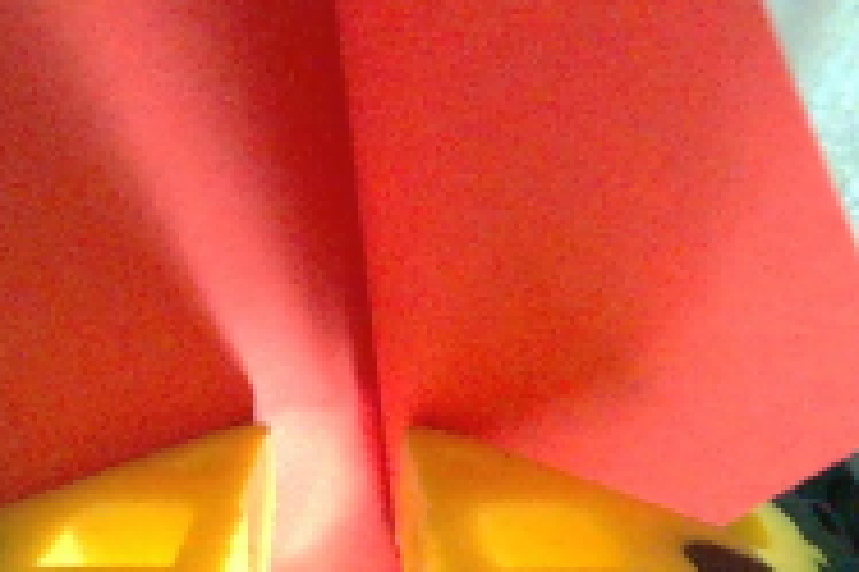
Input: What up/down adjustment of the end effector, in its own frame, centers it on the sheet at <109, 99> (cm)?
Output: Up by 5.1 cm
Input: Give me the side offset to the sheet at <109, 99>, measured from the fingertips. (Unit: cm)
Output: Left by 1.8 cm
